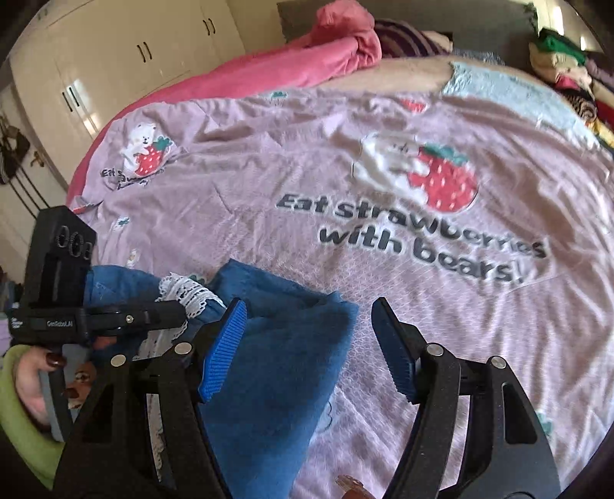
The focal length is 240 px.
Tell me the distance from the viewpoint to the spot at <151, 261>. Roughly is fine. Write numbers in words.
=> two hundred forty-seven millimetres
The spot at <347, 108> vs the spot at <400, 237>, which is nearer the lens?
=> the spot at <400, 237>
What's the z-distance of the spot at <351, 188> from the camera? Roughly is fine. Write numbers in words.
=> two hundred twenty-seven millimetres
